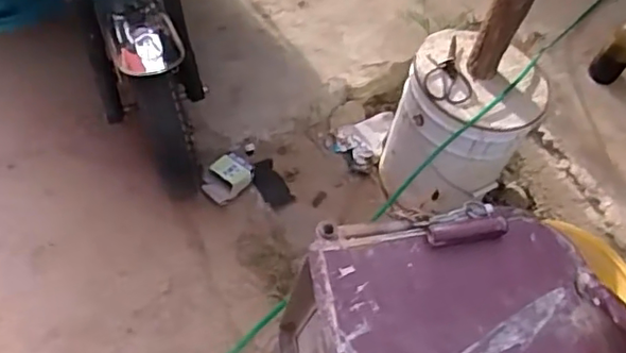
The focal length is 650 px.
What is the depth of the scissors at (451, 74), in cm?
137.7
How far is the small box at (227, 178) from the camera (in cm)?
155.7
